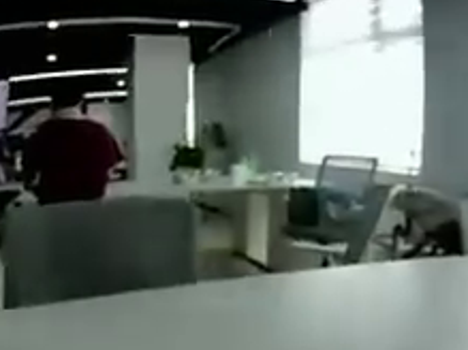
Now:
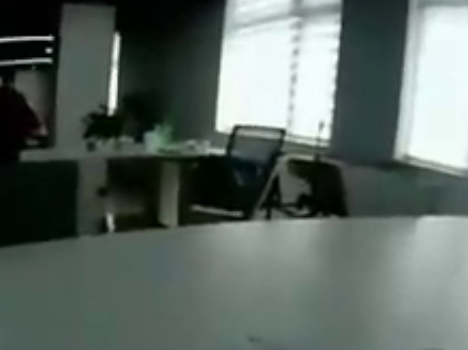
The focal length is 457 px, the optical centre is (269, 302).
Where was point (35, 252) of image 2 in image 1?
[148, 301]
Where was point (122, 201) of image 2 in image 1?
[210, 235]
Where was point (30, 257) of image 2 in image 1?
[145, 307]
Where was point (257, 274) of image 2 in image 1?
[412, 329]
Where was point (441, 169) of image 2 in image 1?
out of view
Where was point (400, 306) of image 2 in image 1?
out of view
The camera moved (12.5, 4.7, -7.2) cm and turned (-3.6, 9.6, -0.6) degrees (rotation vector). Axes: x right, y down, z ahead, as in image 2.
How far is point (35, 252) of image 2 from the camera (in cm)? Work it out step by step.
Same point in image 1: (148, 301)
Lens distortion: too large to triangulate
Depth ≈ 85.7 cm
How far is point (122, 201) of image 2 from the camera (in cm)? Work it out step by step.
Same point in image 1: (210, 235)
Lens distortion: too large to triangulate
Depth ≈ 367.2 cm
